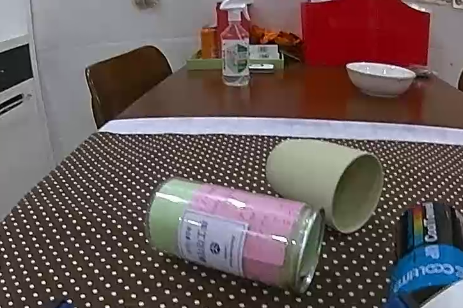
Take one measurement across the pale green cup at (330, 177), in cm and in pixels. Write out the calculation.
Actual size ≈ 12.1 cm
Endpoints: (277, 144), (376, 206)
Apparent size = √((376 - 277)² + (206 - 144)²) = 117 px
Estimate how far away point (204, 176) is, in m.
0.490
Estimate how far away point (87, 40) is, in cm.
142.7
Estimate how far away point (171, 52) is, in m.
1.417
